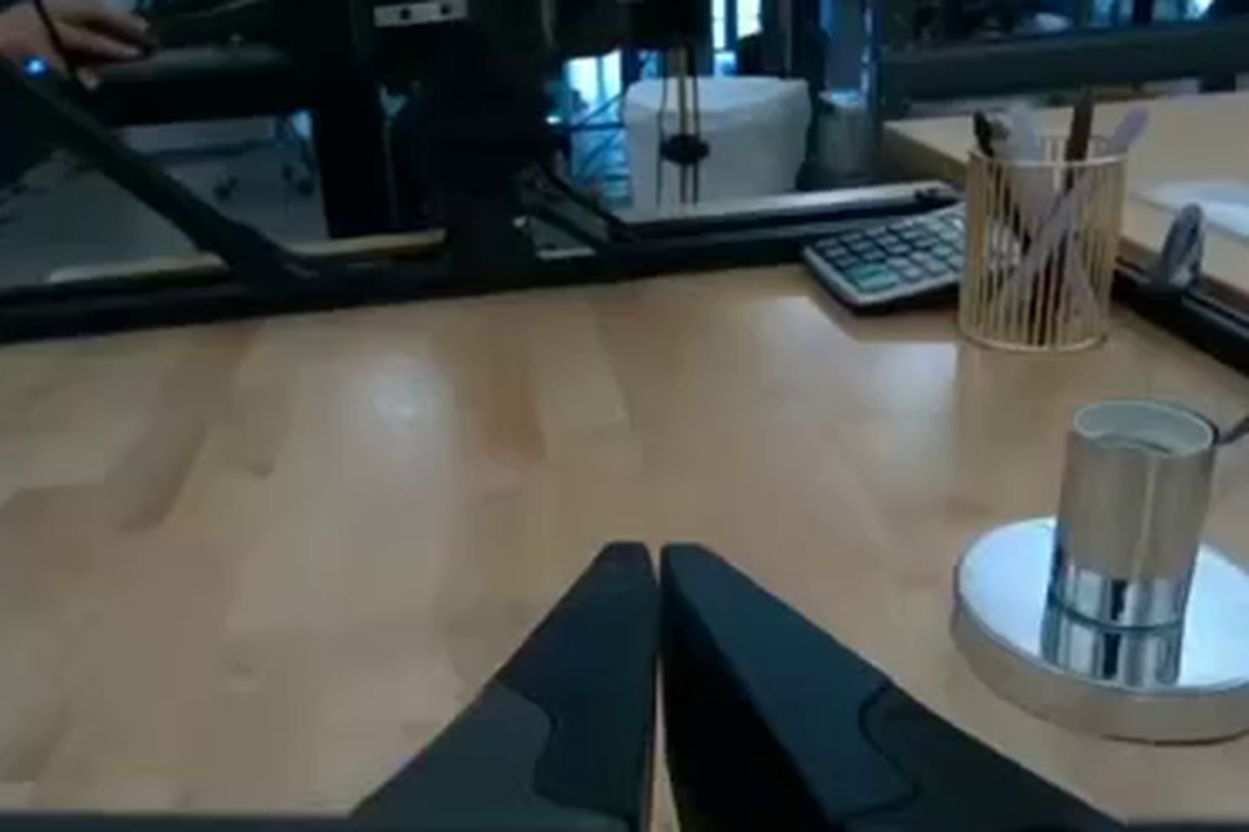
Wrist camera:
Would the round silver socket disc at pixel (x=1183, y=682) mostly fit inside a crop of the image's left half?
no
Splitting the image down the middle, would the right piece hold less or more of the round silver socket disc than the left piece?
more
